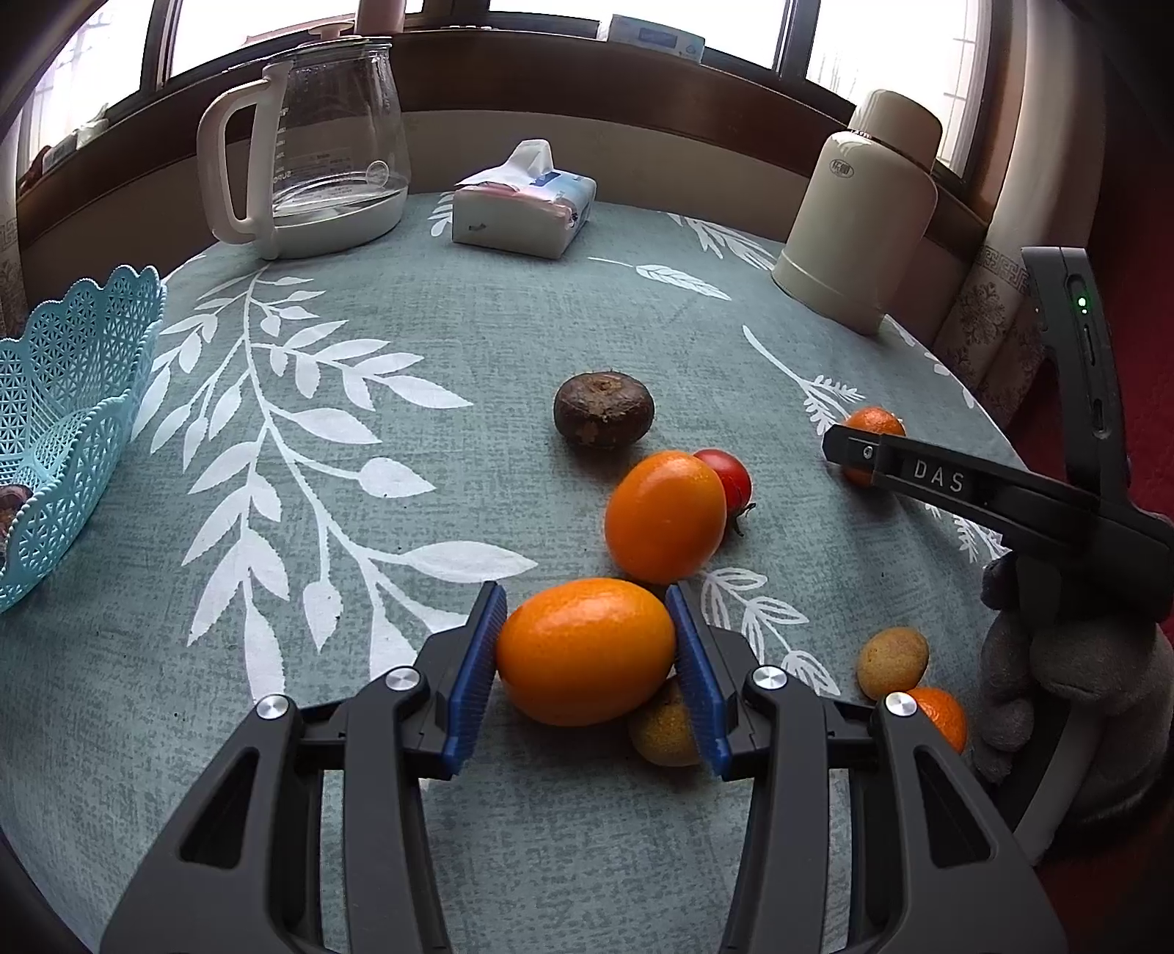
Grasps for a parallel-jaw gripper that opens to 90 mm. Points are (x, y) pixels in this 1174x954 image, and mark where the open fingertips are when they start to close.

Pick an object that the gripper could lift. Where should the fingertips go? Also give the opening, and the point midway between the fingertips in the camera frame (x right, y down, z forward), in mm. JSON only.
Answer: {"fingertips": [[528, 404], [672, 441]], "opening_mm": 62, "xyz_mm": [7, -24, 184]}

